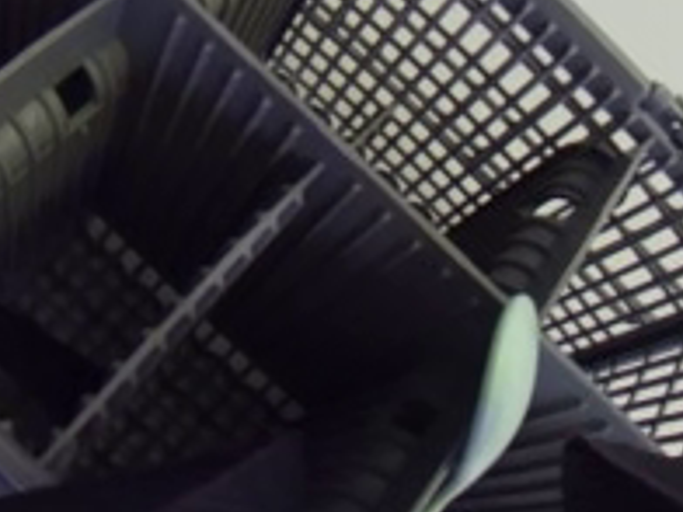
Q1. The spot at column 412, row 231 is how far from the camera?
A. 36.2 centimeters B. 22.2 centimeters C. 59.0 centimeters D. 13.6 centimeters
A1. D. 13.6 centimeters

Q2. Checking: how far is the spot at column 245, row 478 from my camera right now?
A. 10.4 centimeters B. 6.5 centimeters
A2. A. 10.4 centimeters

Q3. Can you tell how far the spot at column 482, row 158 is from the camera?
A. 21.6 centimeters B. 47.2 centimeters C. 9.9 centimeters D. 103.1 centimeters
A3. A. 21.6 centimeters

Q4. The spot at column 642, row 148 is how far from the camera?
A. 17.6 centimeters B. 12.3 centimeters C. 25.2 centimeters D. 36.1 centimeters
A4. A. 17.6 centimeters

